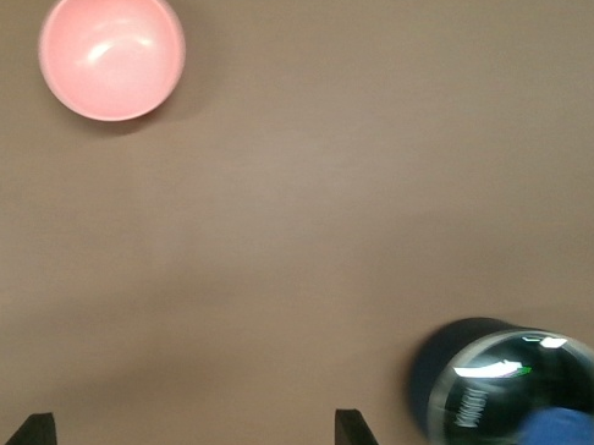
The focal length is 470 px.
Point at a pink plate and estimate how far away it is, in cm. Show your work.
Location: (111, 37)
Opposite edges: (39, 50), (183, 50)
Size in the image = 183 - 39 = 144 px
Real size ≈ 14.2 cm
Distance from the camera = focal length × real size / size in the image = 470 × 14.2 / 144 = 46.3 cm
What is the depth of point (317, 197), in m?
0.514
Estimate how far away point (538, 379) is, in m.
0.443
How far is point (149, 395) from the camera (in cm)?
52.5
